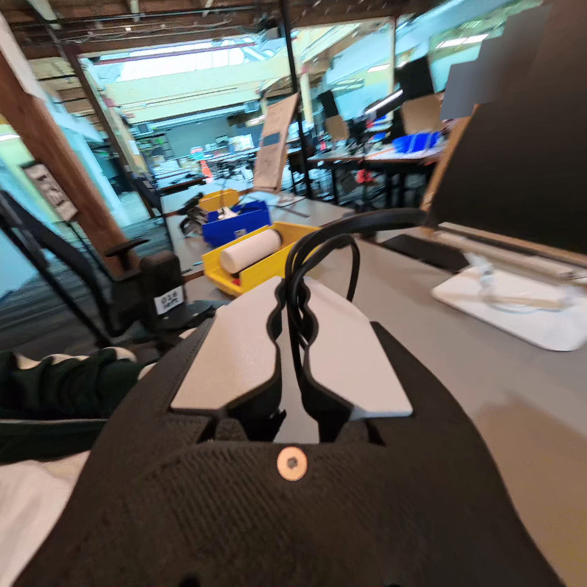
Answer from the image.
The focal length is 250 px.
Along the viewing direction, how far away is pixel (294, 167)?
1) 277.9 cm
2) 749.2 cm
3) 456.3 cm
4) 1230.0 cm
3)
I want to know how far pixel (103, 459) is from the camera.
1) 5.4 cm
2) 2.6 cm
1)
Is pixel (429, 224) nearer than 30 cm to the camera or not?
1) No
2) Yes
1)
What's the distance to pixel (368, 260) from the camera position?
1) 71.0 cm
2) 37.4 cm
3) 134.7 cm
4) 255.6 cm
1)
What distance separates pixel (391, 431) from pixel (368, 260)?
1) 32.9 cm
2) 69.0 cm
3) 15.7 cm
2)
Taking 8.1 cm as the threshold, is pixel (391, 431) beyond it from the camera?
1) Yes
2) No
2)
